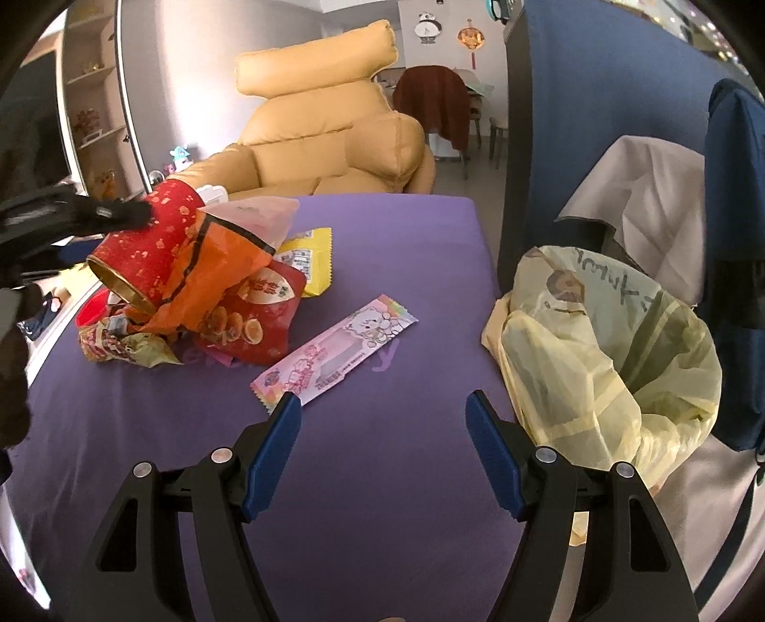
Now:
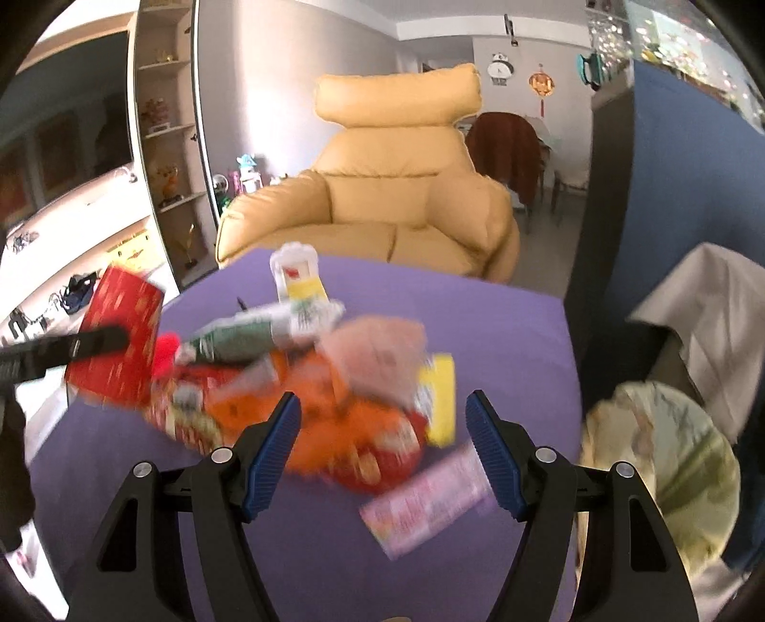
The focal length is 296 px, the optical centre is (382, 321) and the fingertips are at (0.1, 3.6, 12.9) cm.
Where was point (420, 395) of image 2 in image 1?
[297, 258]
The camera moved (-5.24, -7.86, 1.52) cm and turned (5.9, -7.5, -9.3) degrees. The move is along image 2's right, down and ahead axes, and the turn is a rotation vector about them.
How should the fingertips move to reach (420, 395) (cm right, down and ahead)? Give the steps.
In image 1: (297, 258)
Lens distortion: small
Corrected for the turn = (297, 258) rotated by (-5.9, 7.5, 9.3) degrees = (347, 281)
Disparity in y = 281 - 395 = -114 px
Pixels from centre = 281 - 321 = -40 px
Depth = (focal length * move down - pixels from centre * move ahead) / disparity = (296 * (-7.86) - (-40) * 1.52) / (-114) = (-2326.56 - (-60.8)) / (-114) = -2265.76 / (-114) = 19.9 cm
Right of the camera = (x - centre x) * depth / focal length = (420 - 382) * 19.9 / 296 = 2.6 cm
Down from the camera = (y - centre y) * depth / focal length = (395 - 321) * 19.9 / 296 = 5.0 cm
Offset = (right, down, depth) - fingertips = (2.6, 5.0, 19.9) - (0.1, 3.6, 12.9) = (2.5, 1.4, 7.0) cm
Is that point where the fingertips would close? no
